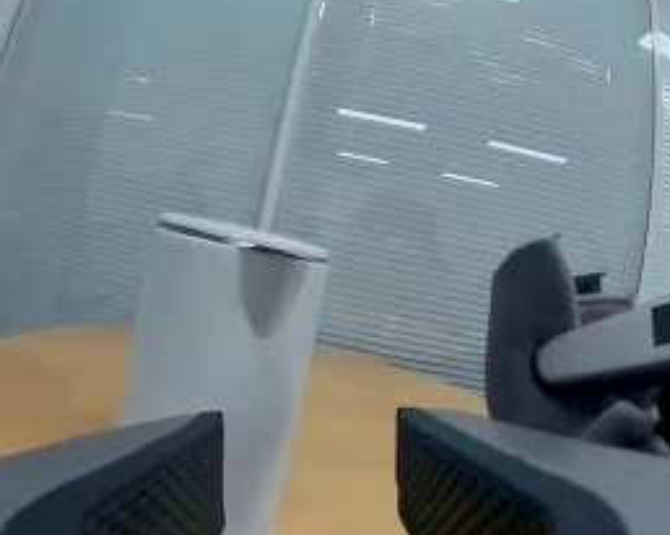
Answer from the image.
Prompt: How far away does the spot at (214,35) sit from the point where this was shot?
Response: Around 40 in.

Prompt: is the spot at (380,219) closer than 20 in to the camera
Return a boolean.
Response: False

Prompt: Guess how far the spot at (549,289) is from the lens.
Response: Its depth is about 7 in.

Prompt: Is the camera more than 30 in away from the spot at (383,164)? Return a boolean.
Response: True

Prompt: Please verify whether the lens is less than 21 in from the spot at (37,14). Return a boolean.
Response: False

